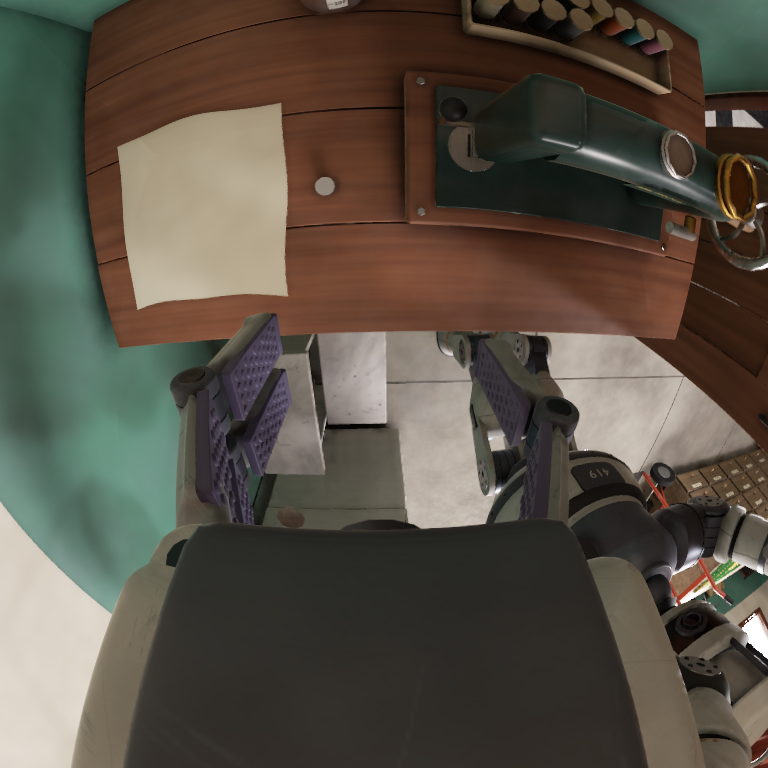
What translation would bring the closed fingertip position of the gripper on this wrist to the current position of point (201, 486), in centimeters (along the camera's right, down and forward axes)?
(-3.3, 2.3, -7.7)

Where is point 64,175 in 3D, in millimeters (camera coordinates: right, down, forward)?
(-455, -297, 262)

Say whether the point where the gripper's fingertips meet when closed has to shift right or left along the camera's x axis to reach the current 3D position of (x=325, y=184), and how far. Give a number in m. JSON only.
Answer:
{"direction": "left", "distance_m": 0.063}

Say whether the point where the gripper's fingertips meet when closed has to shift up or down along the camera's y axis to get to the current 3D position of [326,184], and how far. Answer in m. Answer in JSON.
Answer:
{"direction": "up", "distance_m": 0.216}

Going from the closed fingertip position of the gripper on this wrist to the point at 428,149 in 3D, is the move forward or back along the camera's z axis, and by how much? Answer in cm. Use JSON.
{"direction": "forward", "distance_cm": 16.1}

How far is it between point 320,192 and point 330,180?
0.02 meters

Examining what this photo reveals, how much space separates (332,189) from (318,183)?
0.69 inches

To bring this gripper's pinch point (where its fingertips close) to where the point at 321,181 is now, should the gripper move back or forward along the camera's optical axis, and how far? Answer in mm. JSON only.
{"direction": "forward", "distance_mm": 192}

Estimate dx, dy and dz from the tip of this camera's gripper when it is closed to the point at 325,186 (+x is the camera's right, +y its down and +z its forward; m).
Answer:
(-0.063, -0.214, 0.195)

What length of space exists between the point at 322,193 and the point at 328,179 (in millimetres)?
17

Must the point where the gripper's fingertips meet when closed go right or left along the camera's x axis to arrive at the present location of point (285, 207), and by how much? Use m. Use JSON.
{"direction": "left", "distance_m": 0.113}

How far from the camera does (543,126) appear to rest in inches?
5.19

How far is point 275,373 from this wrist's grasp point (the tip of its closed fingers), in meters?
0.04

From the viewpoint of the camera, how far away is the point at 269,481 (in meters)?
1.26

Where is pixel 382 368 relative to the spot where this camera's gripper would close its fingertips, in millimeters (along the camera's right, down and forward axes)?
(-4, -45, 951)

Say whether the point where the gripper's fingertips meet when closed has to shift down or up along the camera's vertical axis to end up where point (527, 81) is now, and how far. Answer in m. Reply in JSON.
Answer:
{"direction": "up", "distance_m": 0.163}

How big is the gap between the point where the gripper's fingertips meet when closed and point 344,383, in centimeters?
98.5

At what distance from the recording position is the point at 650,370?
1.40 meters

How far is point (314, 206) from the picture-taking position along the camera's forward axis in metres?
0.35

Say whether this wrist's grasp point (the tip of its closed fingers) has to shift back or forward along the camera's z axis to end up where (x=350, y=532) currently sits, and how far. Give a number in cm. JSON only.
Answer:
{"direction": "back", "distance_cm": 11.0}
